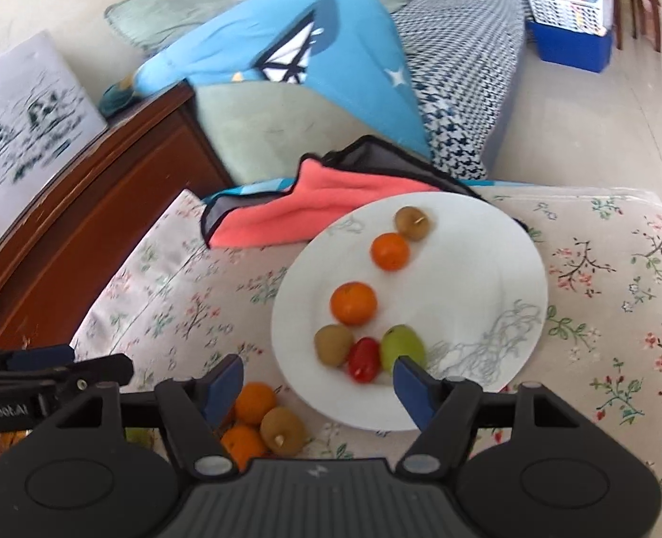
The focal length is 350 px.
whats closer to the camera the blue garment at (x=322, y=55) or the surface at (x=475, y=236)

the surface at (x=475, y=236)

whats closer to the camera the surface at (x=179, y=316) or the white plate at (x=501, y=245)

the white plate at (x=501, y=245)

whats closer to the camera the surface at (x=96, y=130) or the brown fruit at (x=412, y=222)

the brown fruit at (x=412, y=222)

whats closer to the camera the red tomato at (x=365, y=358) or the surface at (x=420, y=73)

the red tomato at (x=365, y=358)

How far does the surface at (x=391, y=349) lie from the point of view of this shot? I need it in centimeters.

roughly 20.4 centimeters

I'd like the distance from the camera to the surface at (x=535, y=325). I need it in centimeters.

roughly 18.7 centimeters

